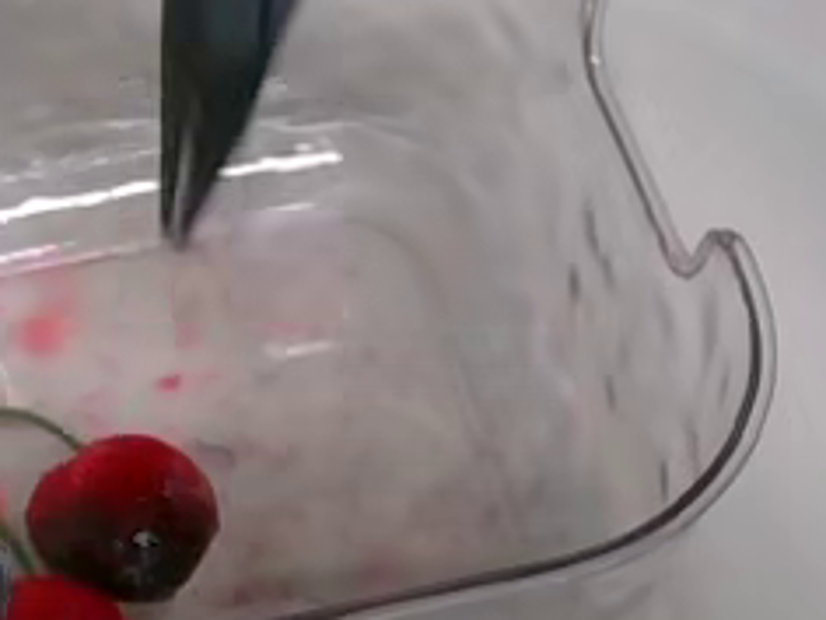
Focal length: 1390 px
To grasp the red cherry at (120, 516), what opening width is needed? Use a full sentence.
The real width of the red cherry at (120, 516) is roughly 3 cm.

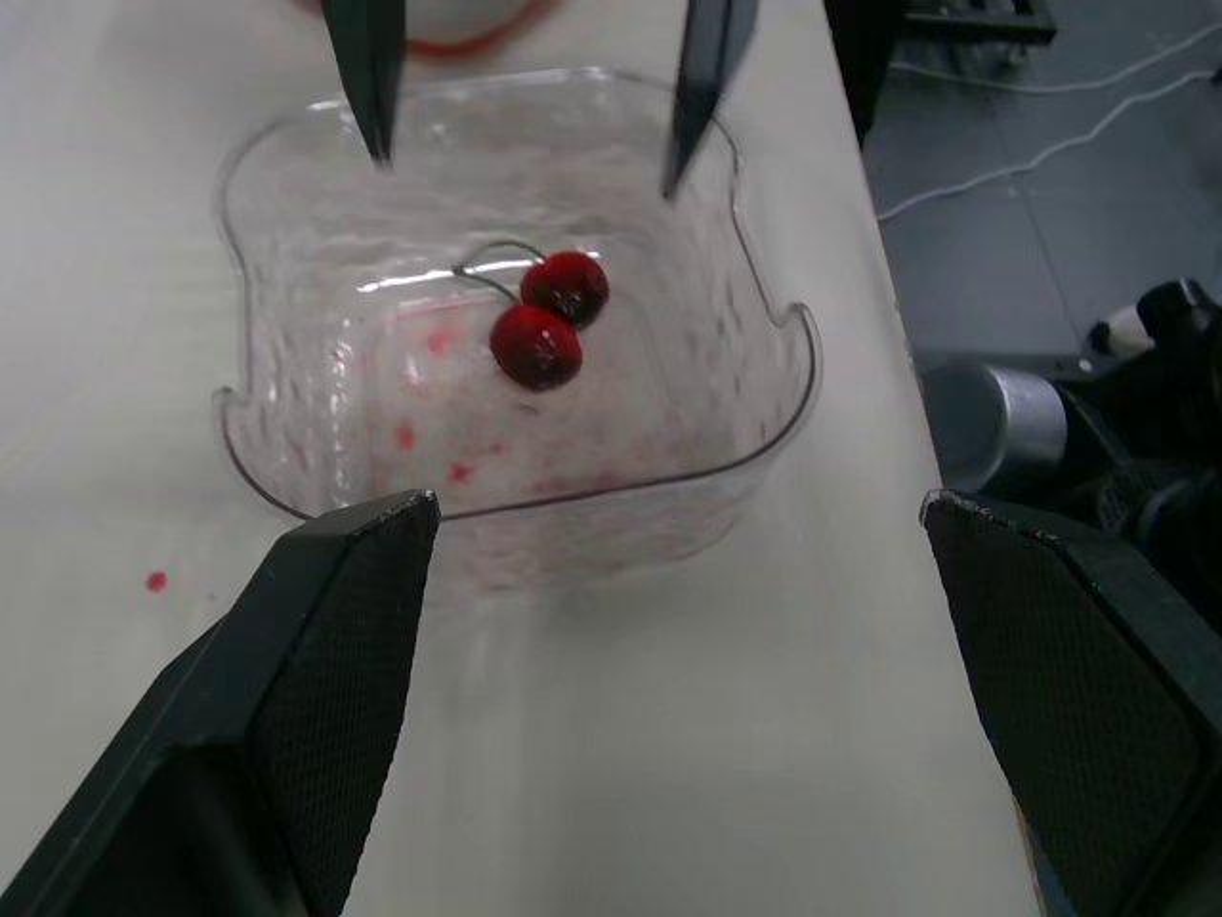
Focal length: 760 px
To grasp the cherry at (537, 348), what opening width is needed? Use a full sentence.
The real width of the cherry at (537, 348) is roughly 3 cm.

